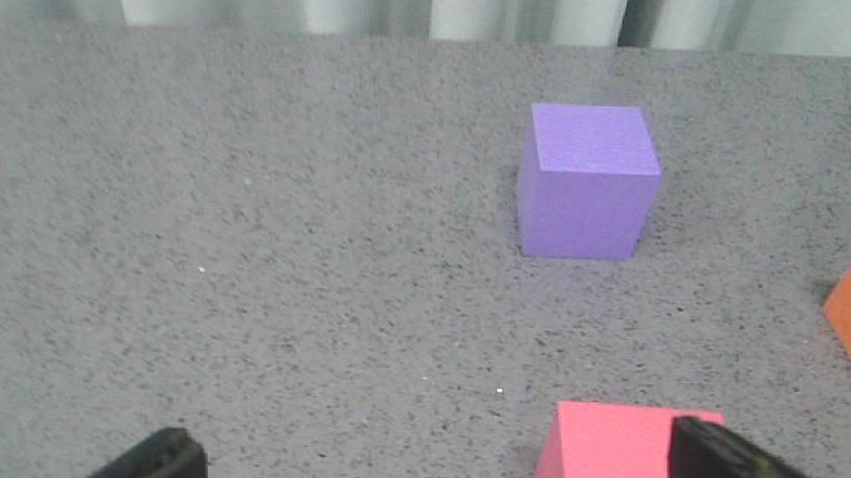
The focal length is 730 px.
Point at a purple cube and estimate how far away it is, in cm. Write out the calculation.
Location: (590, 174)
Endpoints: (585, 257), (592, 106)
Size in pixels = sqrt((592 - 585)**2 + (257 - 106)**2) = 151 px
True size ~ 8.2 cm
Distance = focal length * true size / size in pixels = 730 * 8.2 / 151 = 39.6 cm
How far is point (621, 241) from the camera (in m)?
0.394
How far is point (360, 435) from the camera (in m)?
0.321
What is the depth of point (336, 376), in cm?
34.2
